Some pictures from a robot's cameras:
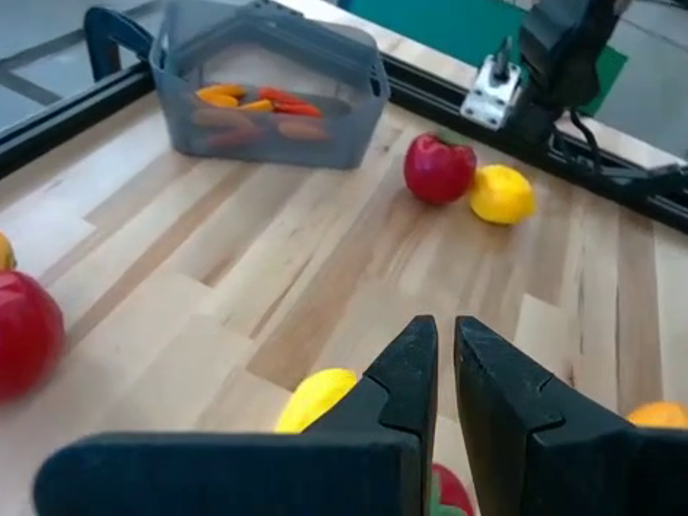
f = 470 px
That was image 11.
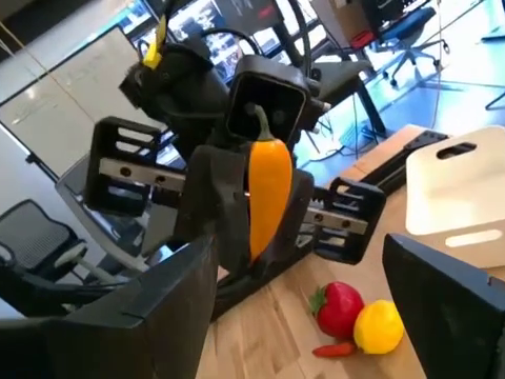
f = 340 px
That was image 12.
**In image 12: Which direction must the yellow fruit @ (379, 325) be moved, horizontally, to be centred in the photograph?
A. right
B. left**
B. left

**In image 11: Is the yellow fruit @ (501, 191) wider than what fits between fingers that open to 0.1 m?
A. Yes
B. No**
B. No

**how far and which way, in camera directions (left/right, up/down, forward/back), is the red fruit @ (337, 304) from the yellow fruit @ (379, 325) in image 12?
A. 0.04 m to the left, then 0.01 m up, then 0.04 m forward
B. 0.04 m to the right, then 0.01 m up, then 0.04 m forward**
A. 0.04 m to the left, then 0.01 m up, then 0.04 m forward

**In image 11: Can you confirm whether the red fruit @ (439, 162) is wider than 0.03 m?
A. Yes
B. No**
A. Yes

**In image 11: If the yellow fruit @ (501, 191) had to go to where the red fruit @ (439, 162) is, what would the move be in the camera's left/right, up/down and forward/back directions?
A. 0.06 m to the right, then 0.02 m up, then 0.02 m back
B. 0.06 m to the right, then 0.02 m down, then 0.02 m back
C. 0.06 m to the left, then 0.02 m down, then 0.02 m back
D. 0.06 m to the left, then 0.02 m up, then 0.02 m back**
D. 0.06 m to the left, then 0.02 m up, then 0.02 m back

